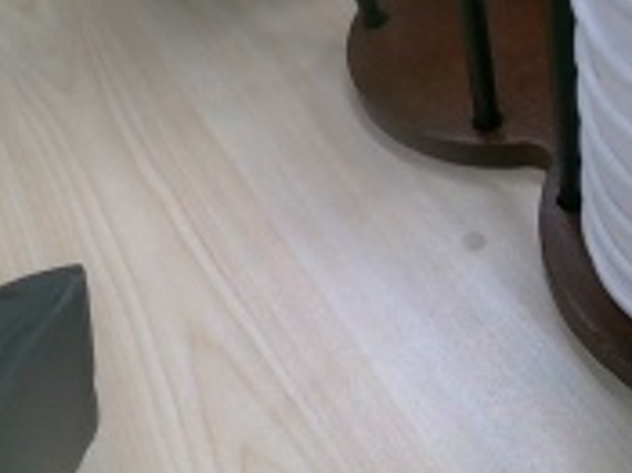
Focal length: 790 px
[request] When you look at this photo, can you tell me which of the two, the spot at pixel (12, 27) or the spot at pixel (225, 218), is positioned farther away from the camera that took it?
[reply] The spot at pixel (12, 27).
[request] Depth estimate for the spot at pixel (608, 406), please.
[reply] Approximately 17.6 cm.
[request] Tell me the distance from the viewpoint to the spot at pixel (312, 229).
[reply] Approximately 23.3 cm.
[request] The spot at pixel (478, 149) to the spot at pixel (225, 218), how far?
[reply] Approximately 8.0 cm.
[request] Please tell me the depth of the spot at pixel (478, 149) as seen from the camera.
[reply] Approximately 22.3 cm.
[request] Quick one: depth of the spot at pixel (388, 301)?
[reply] Approximately 21.0 cm.
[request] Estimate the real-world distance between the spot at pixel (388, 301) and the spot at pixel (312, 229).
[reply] Approximately 3.6 cm.
